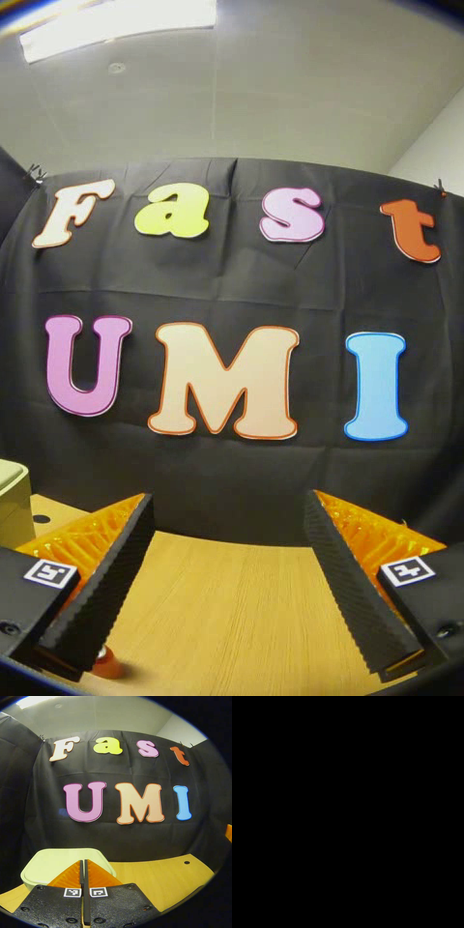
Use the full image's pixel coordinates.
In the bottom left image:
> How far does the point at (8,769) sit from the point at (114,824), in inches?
~32.5 inches
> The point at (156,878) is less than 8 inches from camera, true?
nope
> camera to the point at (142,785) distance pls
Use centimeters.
~67.5 centimeters
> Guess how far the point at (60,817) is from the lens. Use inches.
~26.3 inches
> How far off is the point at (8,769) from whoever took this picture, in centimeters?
~31.1 centimeters
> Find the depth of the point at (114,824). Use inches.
~26.6 inches
